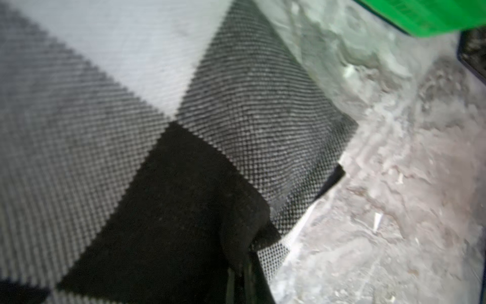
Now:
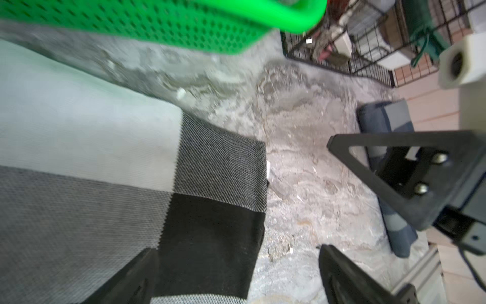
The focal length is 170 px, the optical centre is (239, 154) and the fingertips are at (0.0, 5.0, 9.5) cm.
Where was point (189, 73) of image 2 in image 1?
[363, 47]
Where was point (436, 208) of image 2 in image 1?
out of view
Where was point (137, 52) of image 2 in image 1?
[323, 1]
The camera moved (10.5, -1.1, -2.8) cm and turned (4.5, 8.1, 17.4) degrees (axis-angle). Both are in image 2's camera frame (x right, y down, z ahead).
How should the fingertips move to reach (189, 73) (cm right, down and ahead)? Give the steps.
Same point in image 1: (363, 47)
Lens distortion: small
Without the rotation = (363, 47) rotated by (-4.5, -8.1, -17.4) degrees = (295, 47)
Parallax in x = 295 - 189 = 106 px
Pixels from centre = 295 - 239 = 56 px
Depth = (focal length · move right - pixels from centre · move ahead) / parallax = (170 · 10.5 - 56 · (-2.8)) / 106 = (1785 - (-156.8)) / 106 = 1941.8 / 106 = 18.3 cm
Right of the camera ≈ -5.4 cm
Down from the camera ≈ -8.2 cm
Offset = (right, down, depth) - fingertips = (-5.4, -8.2, 18.3) - (0.0, 5.0, 9.5) = (-5.4, -13.2, 8.8) cm
Would the fingertips close on that exact spot? no
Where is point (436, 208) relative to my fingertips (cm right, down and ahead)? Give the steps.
Same point in image 1: out of view, so can't triangulate
Depth by eye ≈ 10.6 cm
Right of the camera ≈ 12.3 cm
Down from the camera ≈ 3.2 cm
Offset = (right, down, depth) - fingertips = (12.3, 3.2, 10.6) - (0.0, 5.0, 9.5) = (12.3, -1.8, 1.1) cm
Would the fingertips close on that exact spot? no
